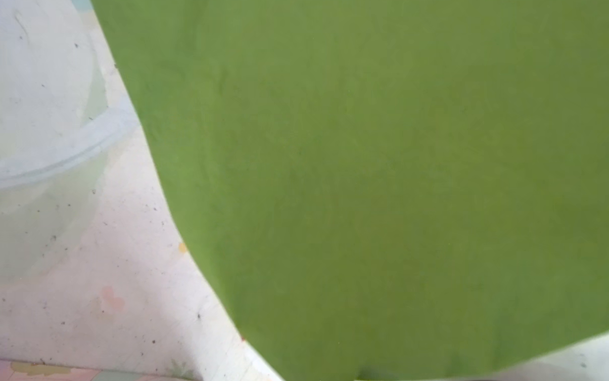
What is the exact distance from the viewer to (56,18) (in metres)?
0.195

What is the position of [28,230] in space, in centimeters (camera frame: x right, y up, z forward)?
(-16.9, -2.3, 22.3)

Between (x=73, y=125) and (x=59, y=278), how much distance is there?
90mm

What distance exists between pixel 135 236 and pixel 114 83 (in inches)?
3.16

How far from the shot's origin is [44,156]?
8.31 inches

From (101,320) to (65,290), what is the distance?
0.029m

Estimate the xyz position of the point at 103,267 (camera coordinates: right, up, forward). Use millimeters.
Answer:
(-119, -44, 214)

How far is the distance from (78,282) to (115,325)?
0.034 metres

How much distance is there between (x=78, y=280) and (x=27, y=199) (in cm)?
5.5

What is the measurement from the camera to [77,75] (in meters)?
0.198

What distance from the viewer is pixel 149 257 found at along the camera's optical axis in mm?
205

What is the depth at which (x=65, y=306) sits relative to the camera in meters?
0.226

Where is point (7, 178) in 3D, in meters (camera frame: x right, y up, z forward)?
(-0.179, 0.007, 0.220)

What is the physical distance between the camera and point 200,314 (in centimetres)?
20.2

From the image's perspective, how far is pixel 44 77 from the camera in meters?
0.203

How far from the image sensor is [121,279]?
212 mm

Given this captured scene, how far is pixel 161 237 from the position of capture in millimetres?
201
